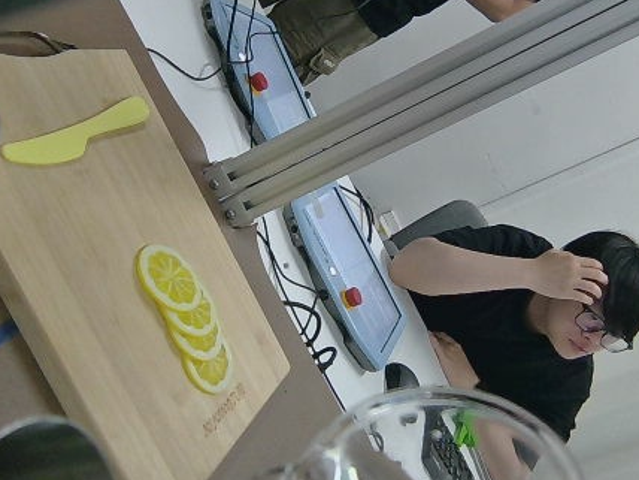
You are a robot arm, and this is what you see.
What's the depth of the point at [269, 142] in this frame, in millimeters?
649 mm.

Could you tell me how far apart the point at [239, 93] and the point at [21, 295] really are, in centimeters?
67.6 cm.

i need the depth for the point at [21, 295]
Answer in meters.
0.425 m.

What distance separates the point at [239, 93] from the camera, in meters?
1.048 m.

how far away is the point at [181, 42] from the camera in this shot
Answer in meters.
0.984 m.

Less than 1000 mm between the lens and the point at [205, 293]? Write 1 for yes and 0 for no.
1

